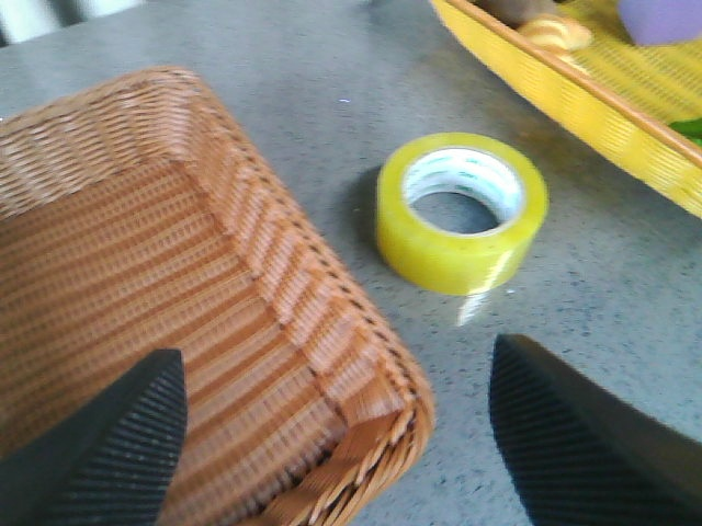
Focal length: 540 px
what depth is the spot at pixel (162,370) at
0.099 m
Distance of the spot at pixel (603,468) from the lens?
0.073 m
Relative to the camera, is the spot at pixel (242,90) farther off than the spot at pixel (463,499)? Write 1 for yes and 0 for no.
1
Is the spot at pixel (301,130) set back farther from the camera than the spot at pixel (213,153)? Write 1 for yes and 0 for no.
1
